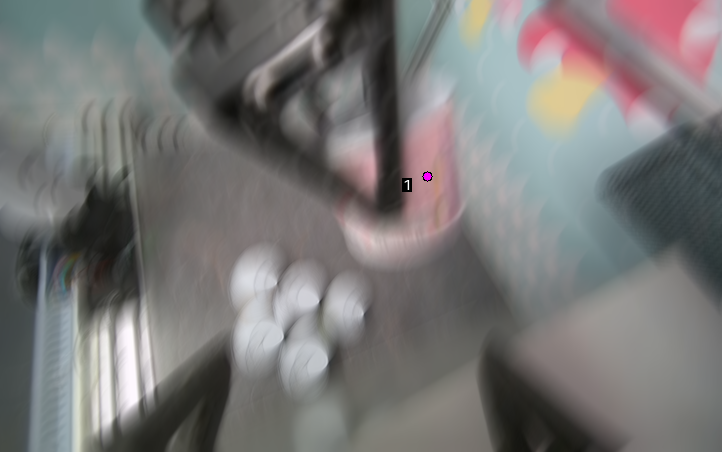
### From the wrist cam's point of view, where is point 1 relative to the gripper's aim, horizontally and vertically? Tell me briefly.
Adjust 35 mm to the right and 51 mm up.

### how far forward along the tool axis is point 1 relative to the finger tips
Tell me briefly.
Roughly 48 mm ahead of the tips.

